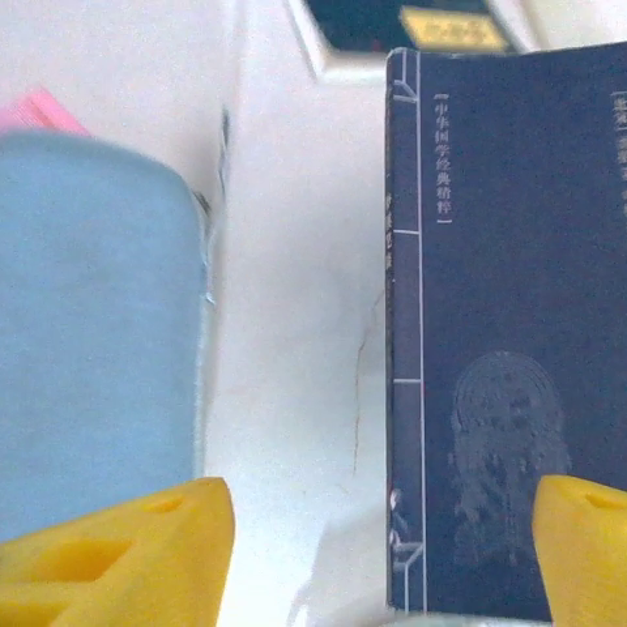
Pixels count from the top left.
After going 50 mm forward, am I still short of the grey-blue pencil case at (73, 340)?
Yes.
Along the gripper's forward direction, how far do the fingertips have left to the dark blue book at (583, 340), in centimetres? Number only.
6.6
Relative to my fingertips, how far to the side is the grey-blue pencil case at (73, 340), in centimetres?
9.8 to the left
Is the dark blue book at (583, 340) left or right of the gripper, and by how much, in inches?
2.4 to the right
